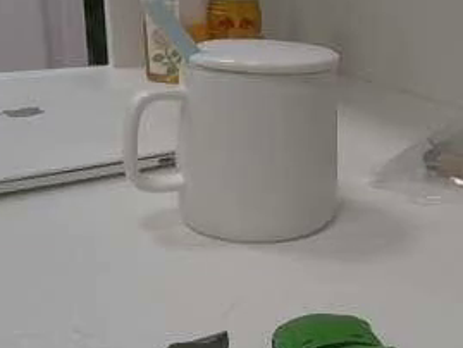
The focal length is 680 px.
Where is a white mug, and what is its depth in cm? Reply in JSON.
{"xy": [255, 176], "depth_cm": 34.9}
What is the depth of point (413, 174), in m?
0.459
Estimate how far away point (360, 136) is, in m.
0.577
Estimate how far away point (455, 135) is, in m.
0.511
